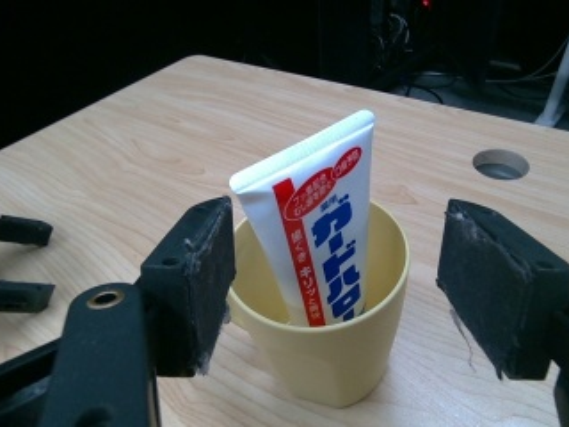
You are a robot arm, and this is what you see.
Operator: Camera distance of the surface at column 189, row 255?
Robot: 0.074 m
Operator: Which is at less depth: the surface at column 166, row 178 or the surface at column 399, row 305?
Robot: the surface at column 399, row 305
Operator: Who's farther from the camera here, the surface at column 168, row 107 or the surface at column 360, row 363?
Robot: the surface at column 168, row 107
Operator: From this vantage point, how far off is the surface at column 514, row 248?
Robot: 0.072 m
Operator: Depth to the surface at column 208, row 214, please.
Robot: 0.092 m
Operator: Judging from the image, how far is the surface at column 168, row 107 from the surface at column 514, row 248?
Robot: 0.550 m
